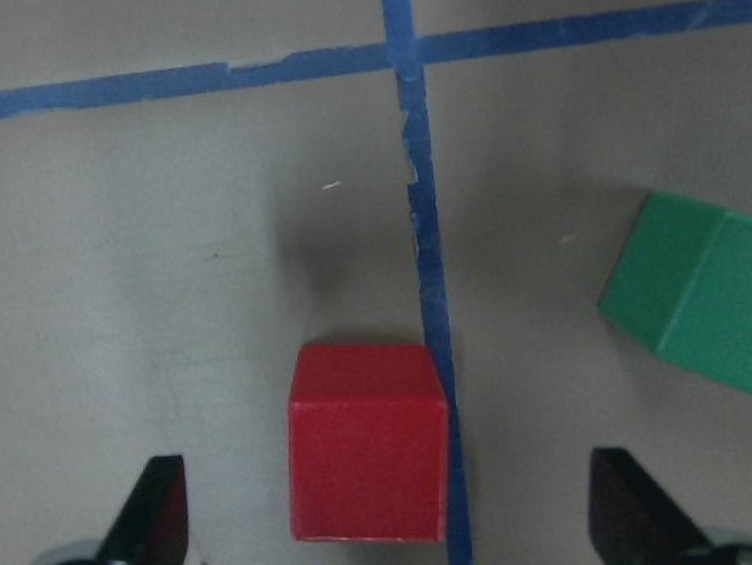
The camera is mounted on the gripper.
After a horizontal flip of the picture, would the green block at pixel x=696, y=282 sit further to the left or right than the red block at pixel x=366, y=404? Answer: left
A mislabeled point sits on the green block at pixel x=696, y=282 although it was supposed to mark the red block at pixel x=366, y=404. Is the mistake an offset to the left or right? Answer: right
